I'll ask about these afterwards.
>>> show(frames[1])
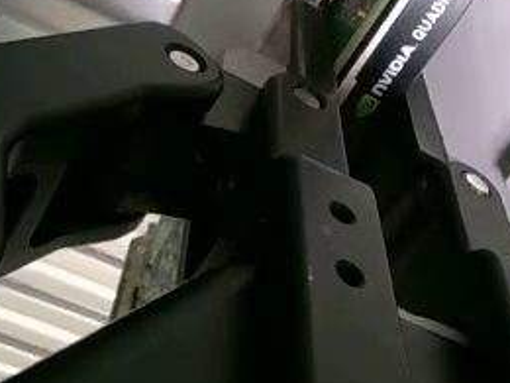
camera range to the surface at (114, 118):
10 cm
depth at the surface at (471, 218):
11 cm
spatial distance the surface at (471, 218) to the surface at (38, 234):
6 cm
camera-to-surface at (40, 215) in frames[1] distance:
10 cm
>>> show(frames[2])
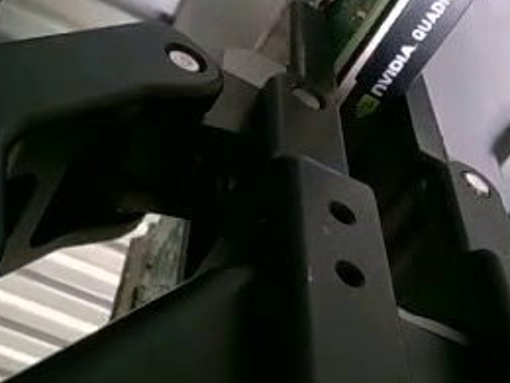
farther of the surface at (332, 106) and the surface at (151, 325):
The surface at (332, 106)
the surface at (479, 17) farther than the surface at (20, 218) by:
19 cm
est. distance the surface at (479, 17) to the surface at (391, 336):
23 cm
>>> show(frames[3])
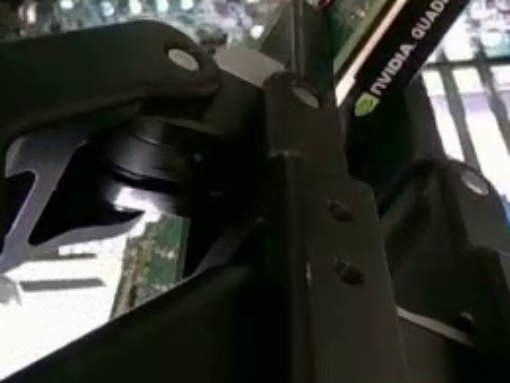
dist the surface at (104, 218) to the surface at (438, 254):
5 cm
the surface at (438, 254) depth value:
11 cm
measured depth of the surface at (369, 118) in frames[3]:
14 cm
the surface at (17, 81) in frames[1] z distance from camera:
9 cm
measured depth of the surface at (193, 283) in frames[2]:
8 cm
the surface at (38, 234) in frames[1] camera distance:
10 cm
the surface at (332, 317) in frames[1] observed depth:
7 cm
